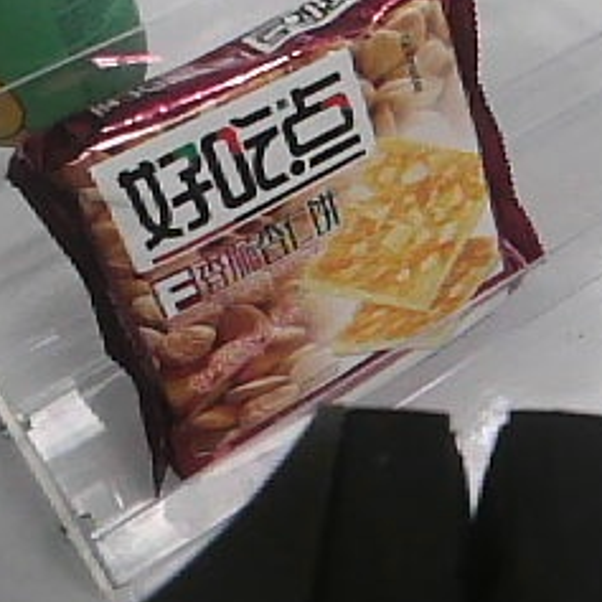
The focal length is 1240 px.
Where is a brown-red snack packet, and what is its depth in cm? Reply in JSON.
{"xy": [288, 212], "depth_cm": 36.0}
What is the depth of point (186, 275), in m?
0.349
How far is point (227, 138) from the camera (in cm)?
34.2
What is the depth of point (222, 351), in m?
0.366
